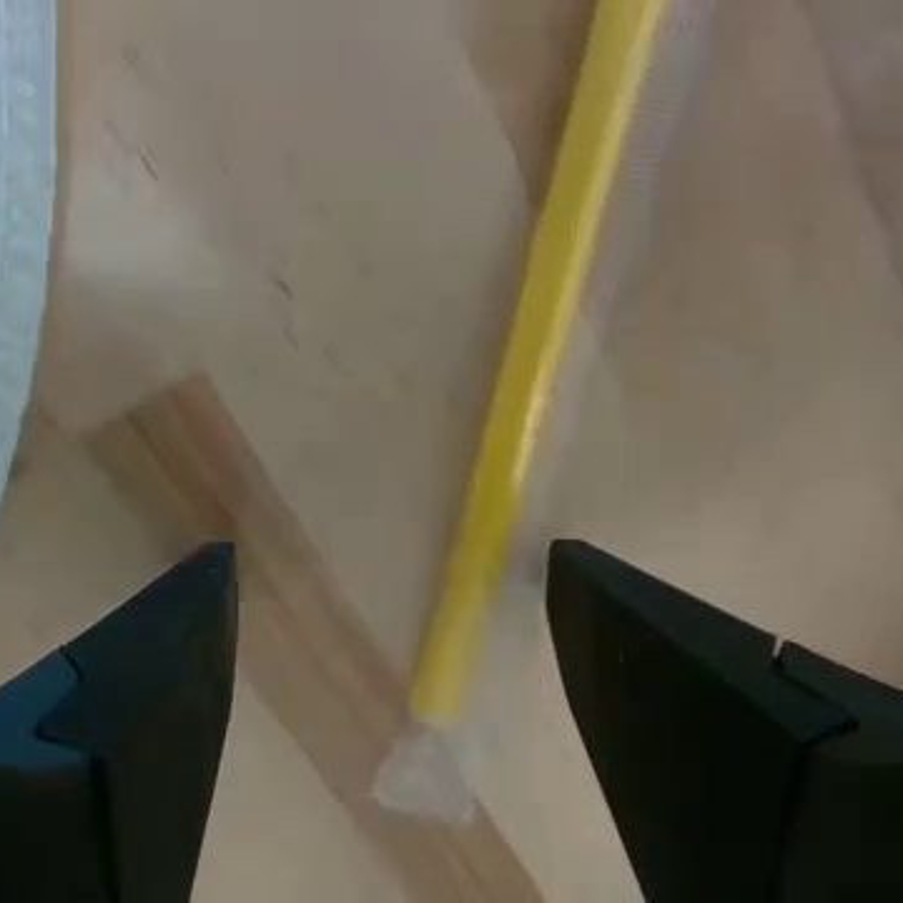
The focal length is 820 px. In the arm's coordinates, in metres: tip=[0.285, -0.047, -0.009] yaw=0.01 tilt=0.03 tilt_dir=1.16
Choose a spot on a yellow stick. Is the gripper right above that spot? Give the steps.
Yellow stick: at (620, 48)
Going straight down, the gripper lands at: (407, 551)
Gap right in the picture: about 0.023 m
Gap up in the picture: about 0.066 m
Picture right, in the arm's axes = (cos(yaw), sin(yaw)) = (cos(0.01), sin(0.01)) = (1.000, 0.010)
Picture up, in the arm's axes = (-sin(yaw), cos(yaw)) = (-0.010, 1.000)
Move = gap right * picture right + gap up * picture up = 0.023 * (1.000, 0.010) + 0.066 * (-0.010, 1.000) = (0.022, 0.066) m
New position = tip + move = (0.285, -0.047) + (0.022, 0.066) = (0.307, 0.019) m
Length of the move = sqrt(0.022^2 + 0.066^2) = 0.070 m
Lined up (within 0.02 m)? 0.070 >= 0.02, so no
